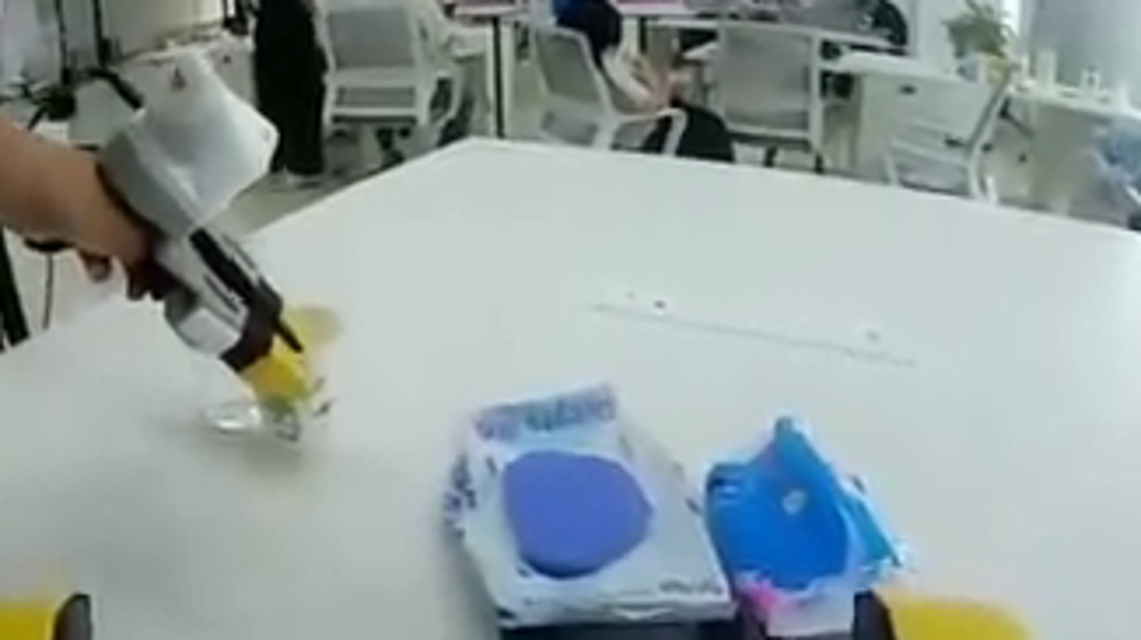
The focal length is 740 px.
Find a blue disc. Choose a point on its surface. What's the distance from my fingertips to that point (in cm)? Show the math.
Where the fingertips would meet: pixel (530, 585), depth ≈ 12.8 cm
Blue disc: pixel (575, 508), depth ≈ 37.6 cm
Ahead = object depth - fingertip depth = 37.6 - 12.8 = 24.8 cm
Right of the fingertips ≈ 4.5 cm
Down from the fingertips ≈ 6.4 cm
Straight-line distance = √(ahead² + right² + down²) = √(24.8² + 4.5² + 6.4²) = 26.0 cm
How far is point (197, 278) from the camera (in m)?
0.363
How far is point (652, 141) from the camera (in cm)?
267.6
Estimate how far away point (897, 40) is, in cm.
487.6
